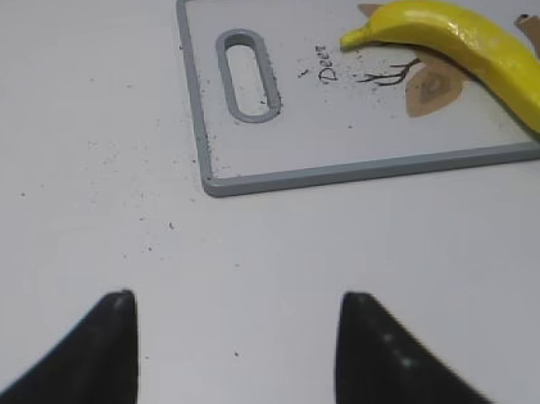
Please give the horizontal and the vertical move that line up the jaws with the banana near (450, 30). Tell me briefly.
The move is 16.8 cm to the right and 0.2 cm up.
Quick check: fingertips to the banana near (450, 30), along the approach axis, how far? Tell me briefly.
The banana near (450, 30): 38.8 cm.
